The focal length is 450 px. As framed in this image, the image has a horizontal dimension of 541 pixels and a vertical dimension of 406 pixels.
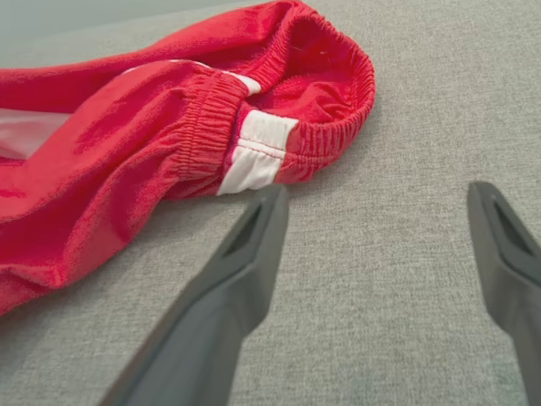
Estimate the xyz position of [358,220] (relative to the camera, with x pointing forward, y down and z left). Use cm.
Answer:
(19.0, 0.8, -3.8)

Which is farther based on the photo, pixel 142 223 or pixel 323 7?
pixel 323 7

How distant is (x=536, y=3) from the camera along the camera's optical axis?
27.2 centimetres

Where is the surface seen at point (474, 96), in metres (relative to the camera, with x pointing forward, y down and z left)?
(0.220, -0.056, -0.108)

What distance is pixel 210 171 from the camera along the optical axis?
207 mm

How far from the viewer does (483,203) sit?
91 mm

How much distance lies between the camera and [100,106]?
0.700 feet

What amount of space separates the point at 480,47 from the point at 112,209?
21.9cm

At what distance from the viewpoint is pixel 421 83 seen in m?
0.240

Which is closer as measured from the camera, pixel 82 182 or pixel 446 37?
pixel 82 182

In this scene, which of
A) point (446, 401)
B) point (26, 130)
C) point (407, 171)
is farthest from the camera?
point (26, 130)

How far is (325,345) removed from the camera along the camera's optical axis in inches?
6.40

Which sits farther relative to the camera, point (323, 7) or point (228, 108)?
point (323, 7)

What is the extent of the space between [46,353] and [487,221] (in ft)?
0.596

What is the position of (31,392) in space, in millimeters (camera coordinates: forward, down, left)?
(192, 70, 88)

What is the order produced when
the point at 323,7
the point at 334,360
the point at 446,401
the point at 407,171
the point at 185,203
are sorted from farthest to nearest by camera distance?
the point at 323,7, the point at 185,203, the point at 407,171, the point at 334,360, the point at 446,401

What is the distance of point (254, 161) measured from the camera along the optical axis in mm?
197

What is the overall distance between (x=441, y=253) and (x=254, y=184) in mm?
84

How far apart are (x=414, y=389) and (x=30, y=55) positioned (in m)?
0.445

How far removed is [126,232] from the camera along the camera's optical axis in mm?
207

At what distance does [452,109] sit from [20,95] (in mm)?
229

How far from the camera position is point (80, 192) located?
0.203 metres

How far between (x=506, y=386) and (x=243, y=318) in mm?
99
